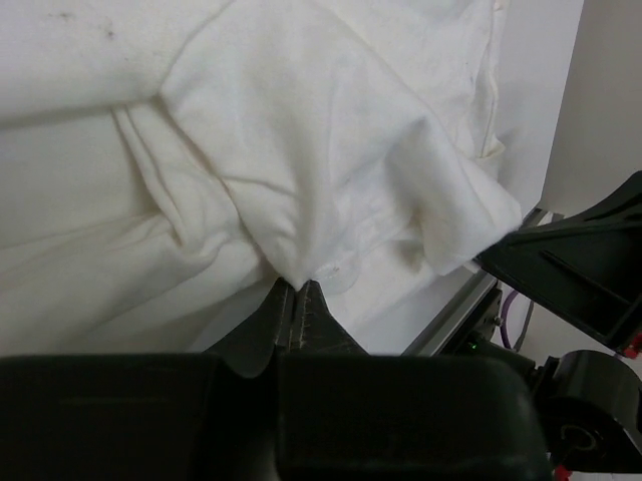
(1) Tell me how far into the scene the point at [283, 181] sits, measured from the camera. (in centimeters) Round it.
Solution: around 12 centimeters
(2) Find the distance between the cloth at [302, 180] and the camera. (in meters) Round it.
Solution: around 0.12 meters
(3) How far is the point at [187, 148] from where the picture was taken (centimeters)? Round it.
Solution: around 10 centimeters
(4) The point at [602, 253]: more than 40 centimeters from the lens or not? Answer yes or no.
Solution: no
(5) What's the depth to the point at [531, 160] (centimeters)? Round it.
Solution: around 41 centimeters
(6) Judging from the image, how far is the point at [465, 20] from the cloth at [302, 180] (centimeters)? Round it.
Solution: around 15 centimeters
